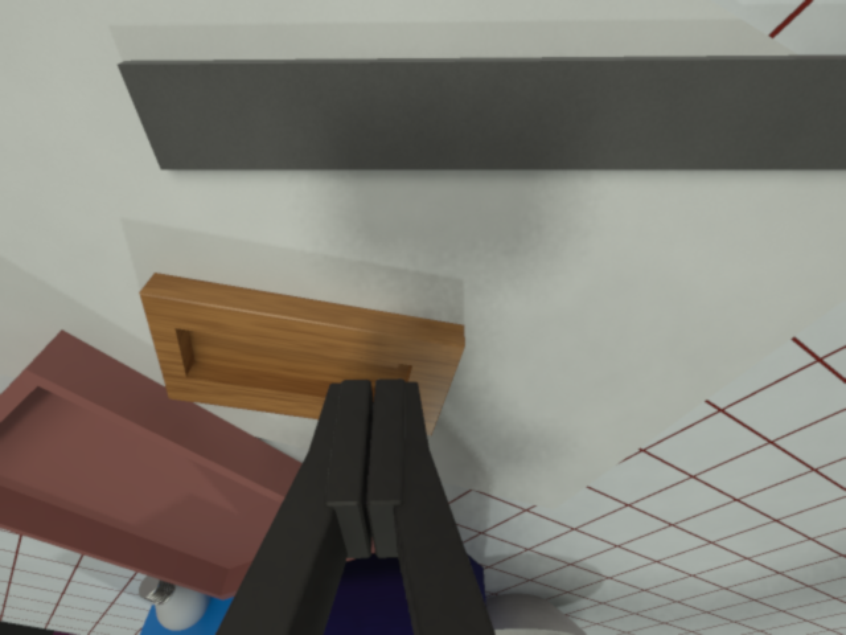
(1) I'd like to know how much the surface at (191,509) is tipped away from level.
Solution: 0 degrees
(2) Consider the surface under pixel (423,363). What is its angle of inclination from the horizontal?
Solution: 0 degrees
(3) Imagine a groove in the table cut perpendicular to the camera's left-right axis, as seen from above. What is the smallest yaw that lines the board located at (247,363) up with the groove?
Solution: 81 degrees
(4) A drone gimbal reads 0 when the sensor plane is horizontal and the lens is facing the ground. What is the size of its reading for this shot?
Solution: 42 degrees
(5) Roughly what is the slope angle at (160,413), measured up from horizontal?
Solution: 90 degrees
